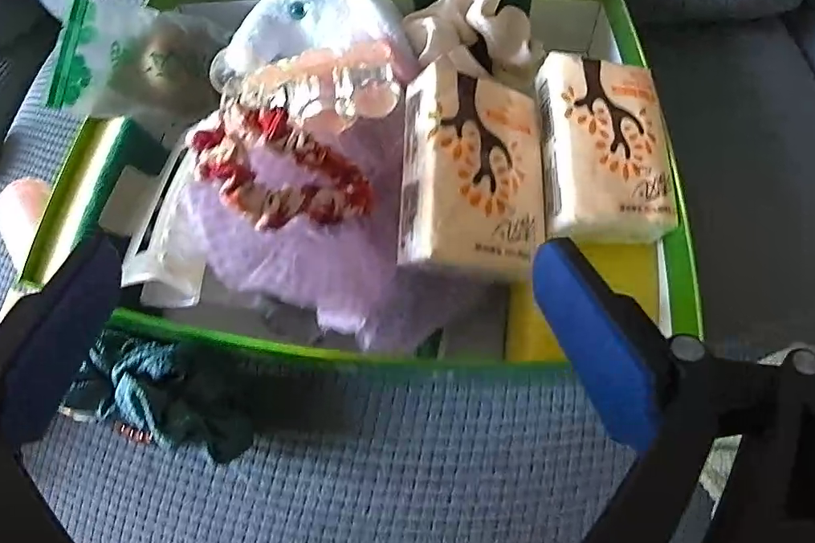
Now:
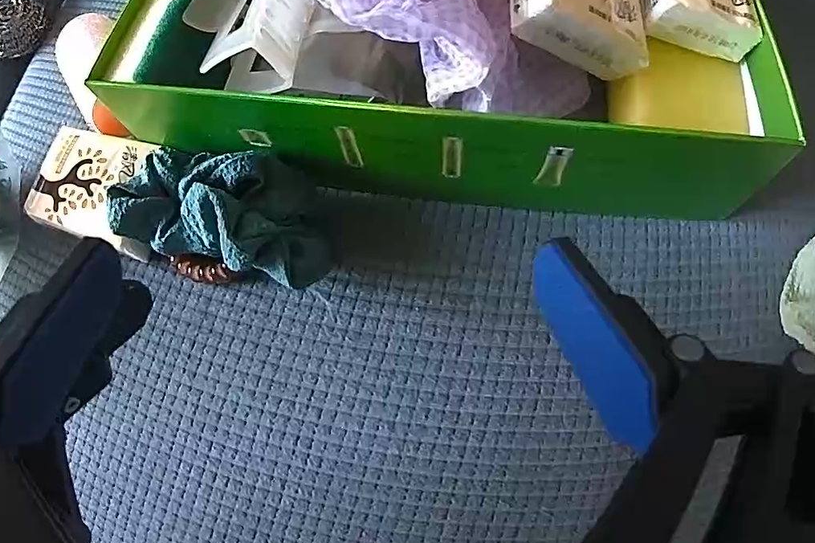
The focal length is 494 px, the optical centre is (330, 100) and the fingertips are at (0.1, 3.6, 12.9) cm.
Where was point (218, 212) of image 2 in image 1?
[146, 406]
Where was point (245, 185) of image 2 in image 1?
[168, 379]
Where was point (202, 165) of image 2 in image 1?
[130, 358]
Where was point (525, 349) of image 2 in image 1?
[428, 507]
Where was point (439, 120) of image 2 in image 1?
[324, 359]
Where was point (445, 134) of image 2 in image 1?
[333, 363]
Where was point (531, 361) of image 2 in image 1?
[433, 518]
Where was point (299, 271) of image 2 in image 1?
[222, 450]
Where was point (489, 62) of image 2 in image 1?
[373, 302]
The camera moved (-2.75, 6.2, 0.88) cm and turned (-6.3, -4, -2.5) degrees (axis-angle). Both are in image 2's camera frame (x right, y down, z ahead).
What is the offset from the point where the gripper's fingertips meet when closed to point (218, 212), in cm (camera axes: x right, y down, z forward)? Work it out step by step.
In image 1: (146, 406)
Lens distortion: too large to triangulate
Depth by eye ≈ 16.8 cm
Right of the camera ≈ -3.9 cm
Down from the camera ≈ 4.0 cm
Offset = (right, down, depth) − fingertips = (-3.9, 4.0, 16.8) − (0.1, 3.6, 12.9) = (-4.0, 0.4, 3.9) cm
If I closed now, would that point be between the fingertips? no
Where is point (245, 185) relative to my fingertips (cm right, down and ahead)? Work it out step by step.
In image 1: (168, 379)
Lens distortion: too large to triangulate
Depth by eye ≈ 18.4 cm
Right of the camera = (x − centre x) × depth / focal length = (245 − 330) × 18.4 / 494 = -3.2 cm
Down from the camera = (y − centre y) × depth / focal length = (185 − 100) × 18.4 / 494 = 3.2 cm
Offset = (right, down, depth) − fingertips = (-3.2, 3.2, 18.4) − (0.1, 3.6, 12.9) = (-3.3, -0.4, 5.5) cm
If I closed now, would that point be between the fingertips? no
